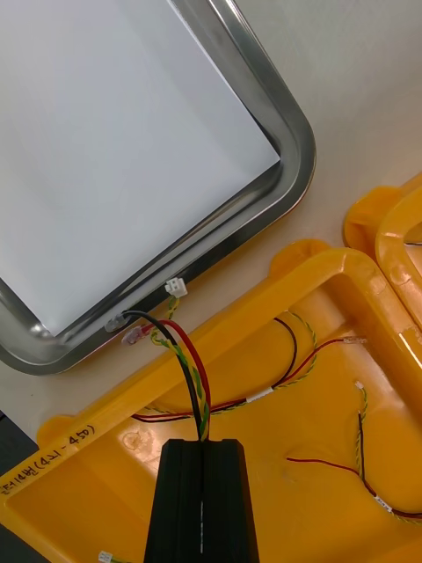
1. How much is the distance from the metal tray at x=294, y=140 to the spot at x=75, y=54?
about 0.145 m
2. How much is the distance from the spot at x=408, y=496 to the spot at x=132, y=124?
about 0.393 m
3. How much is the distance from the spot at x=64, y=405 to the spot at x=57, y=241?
about 0.145 m
